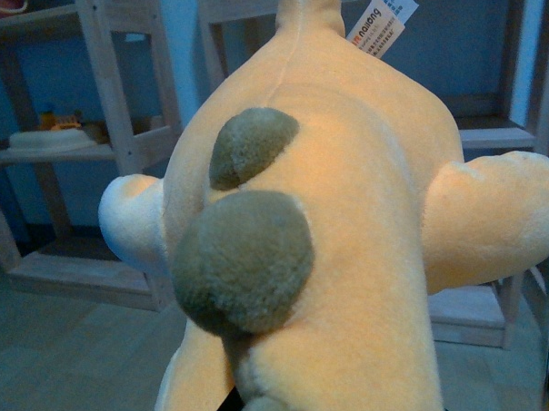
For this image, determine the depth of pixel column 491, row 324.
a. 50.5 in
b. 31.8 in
b
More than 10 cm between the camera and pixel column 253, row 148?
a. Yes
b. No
b
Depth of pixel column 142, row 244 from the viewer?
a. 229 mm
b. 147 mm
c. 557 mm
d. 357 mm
b
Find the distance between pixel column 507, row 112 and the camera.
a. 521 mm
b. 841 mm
b
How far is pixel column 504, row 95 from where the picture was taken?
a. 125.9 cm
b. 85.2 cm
b
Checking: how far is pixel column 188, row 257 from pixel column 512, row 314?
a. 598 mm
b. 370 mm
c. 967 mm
c
